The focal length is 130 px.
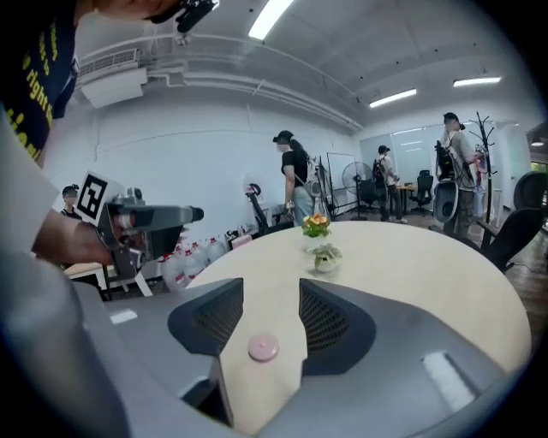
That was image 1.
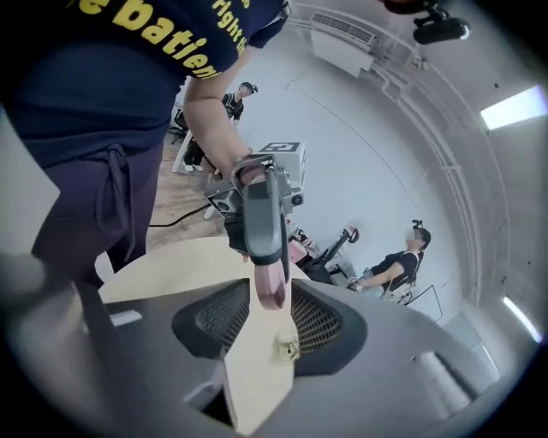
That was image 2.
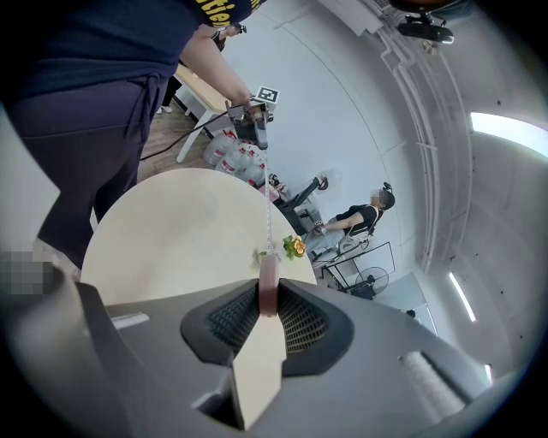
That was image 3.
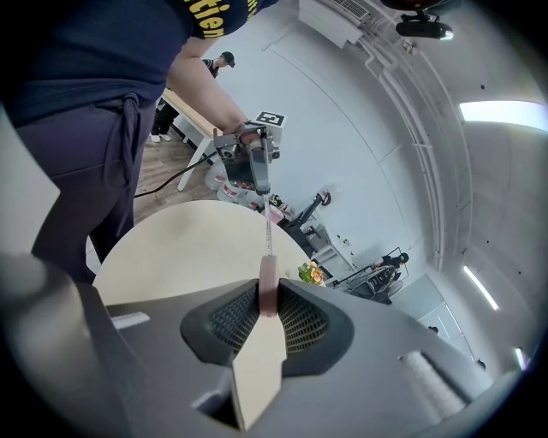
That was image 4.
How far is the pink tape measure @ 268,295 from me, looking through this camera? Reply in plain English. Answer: Close to 0.092 metres.
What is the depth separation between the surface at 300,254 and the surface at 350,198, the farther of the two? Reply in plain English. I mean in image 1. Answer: The surface at 350,198 sits 3.054 metres further back.
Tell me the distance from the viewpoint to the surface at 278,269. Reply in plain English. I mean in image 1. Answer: Roughly 0.390 metres from the viewpoint.
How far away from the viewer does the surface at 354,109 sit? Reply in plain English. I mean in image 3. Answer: About 1.376 metres.
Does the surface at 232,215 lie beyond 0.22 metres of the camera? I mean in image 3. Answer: Yes.
